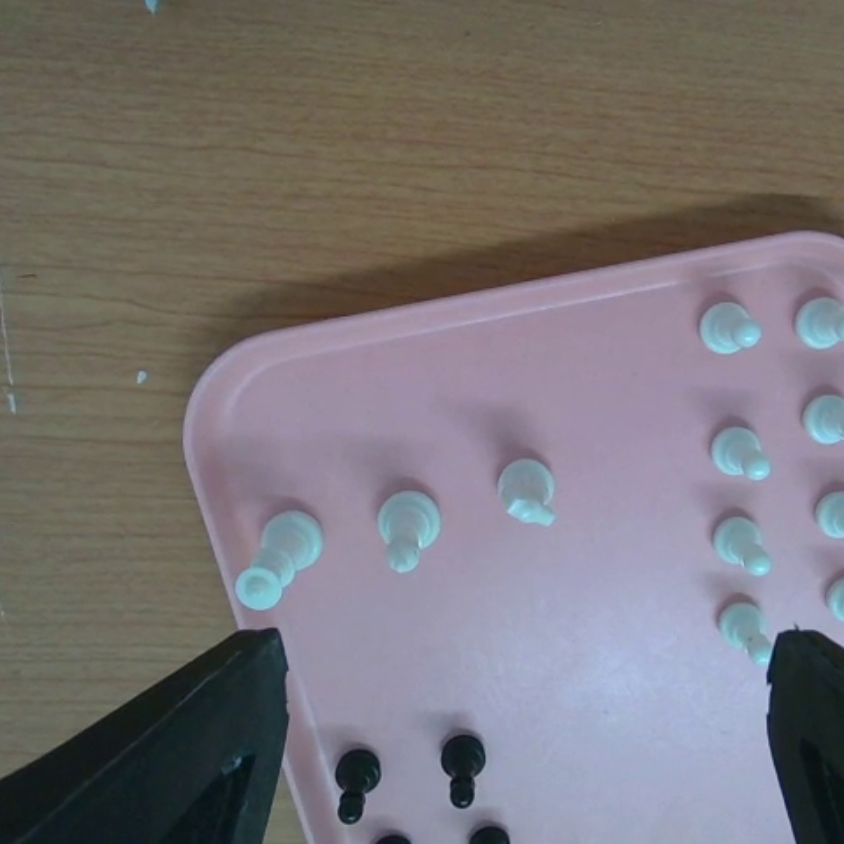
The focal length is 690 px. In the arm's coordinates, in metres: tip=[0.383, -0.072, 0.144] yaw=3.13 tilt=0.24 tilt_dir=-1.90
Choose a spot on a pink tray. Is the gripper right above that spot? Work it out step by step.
Pink tray: at (563, 642)
Spot straight below the gripper: (499, 452)
Error right in the picture ≈ 0.021 m
Error up in the picture ≈ -0.069 m
Picture right, in the arm's axes = (cos(yaw), sin(yaw)) = (cos(3.13), sin(3.13)) = (-1.000, 0.012)
Picture up, in the arm's axes = (-sin(yaw), cos(yaw)) = (-0.012, -1.000)
Move = error right * picture right + error up * picture up = 0.021 * (-1.000, 0.012) + (-0.069) * (-0.012, -1.000) = (-0.020, 0.069) m
Goal = tip + move = (0.383, -0.072) + (-0.020, 0.069) = (0.363, -0.003) m
Distance to move = sqrt((-0.020)^2 + 0.069^2) = 0.072 m
Lined up (within 0.02 m)? 0.072 >= 0.02, so no
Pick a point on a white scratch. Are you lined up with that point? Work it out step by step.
White scratch: at (9, 391)
Spot straight below the gripper: (499, 452)
Error right in the picture ≈ -0.150 m
Error up in the picture ≈ 0.021 m
Picture right, in the arm's axes = (cos(yaw), sin(yaw)) = (cos(3.13), sin(3.13)) = (-1.000, 0.012)
Picture up, in the arm's axes = (-sin(yaw), cos(yaw)) = (-0.012, -1.000)
Move = error right * picture right + error up * picture up = -0.150 * (-1.000, 0.012) + 0.021 * (-0.012, -1.000) = (0.150, -0.023) m
Goal = tip + move = (0.383, -0.072) + (0.150, -0.023) = (0.533, -0.095) m
Distance to move = sqrt(0.150^2 + (-0.023)^2) = 0.152 m
Lined up (within 0.02 m)? 0.152 >= 0.02, so no
